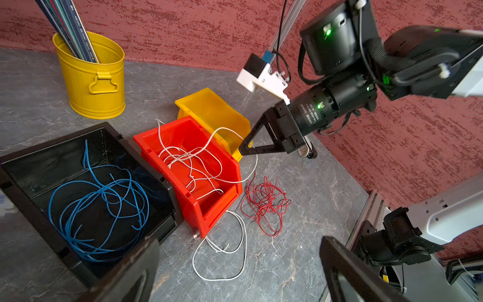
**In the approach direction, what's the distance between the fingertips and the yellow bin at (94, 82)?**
237 mm

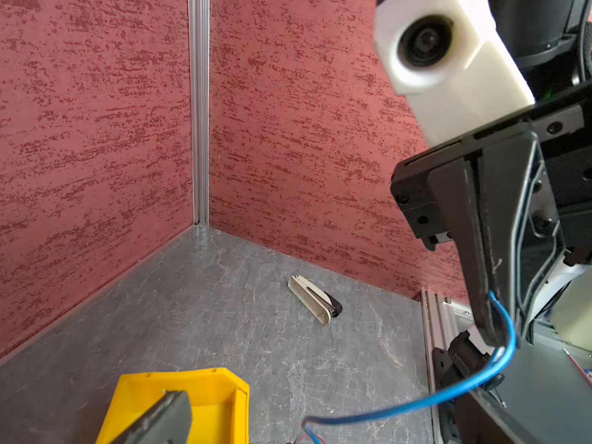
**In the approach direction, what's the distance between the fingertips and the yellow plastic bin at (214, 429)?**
202 mm

